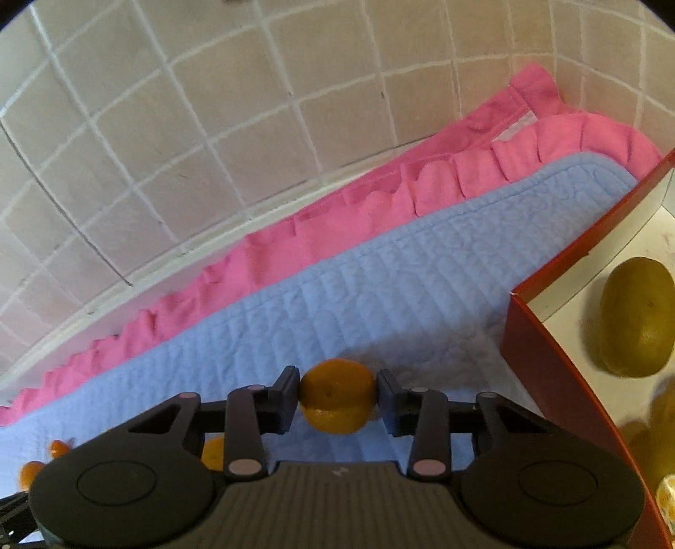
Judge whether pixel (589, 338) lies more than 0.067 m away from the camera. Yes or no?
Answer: Yes
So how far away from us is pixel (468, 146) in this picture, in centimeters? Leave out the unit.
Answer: 25.0
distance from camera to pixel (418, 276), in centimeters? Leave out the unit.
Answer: 21.3
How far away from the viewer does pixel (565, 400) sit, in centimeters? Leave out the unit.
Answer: 10.6
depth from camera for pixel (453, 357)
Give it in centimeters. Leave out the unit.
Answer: 17.4
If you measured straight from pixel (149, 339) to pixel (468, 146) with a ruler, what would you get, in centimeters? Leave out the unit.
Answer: 34.2
